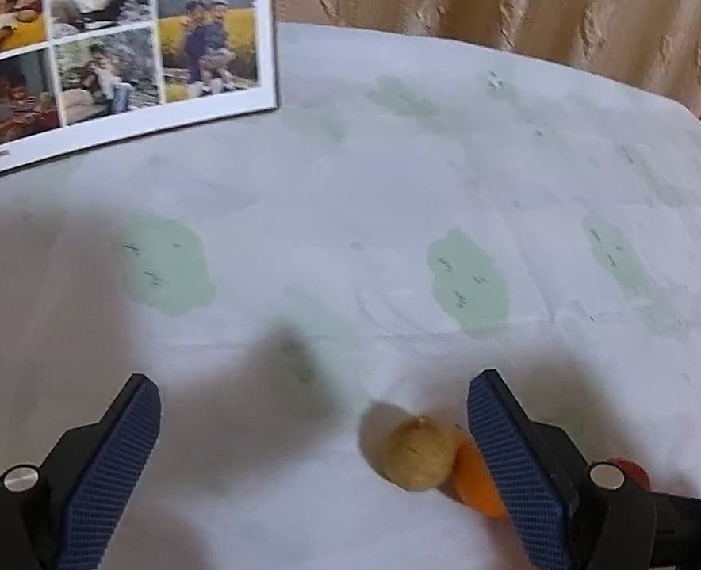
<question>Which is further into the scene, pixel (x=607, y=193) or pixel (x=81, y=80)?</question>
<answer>pixel (x=607, y=193)</answer>
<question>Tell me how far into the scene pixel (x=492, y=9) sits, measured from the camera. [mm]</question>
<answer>roughly 584mm</answer>
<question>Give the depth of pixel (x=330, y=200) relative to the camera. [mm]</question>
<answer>roughly 274mm</answer>
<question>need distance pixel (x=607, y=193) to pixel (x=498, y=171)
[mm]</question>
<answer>roughly 99mm</answer>
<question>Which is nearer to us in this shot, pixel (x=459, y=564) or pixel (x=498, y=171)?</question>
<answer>pixel (x=459, y=564)</answer>
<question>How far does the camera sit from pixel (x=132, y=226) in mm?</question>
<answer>roughly 234mm</answer>
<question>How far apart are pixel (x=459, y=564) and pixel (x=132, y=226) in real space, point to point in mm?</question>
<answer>roughly 218mm</answer>
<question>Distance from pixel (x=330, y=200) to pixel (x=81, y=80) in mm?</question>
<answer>roughly 169mm</answer>
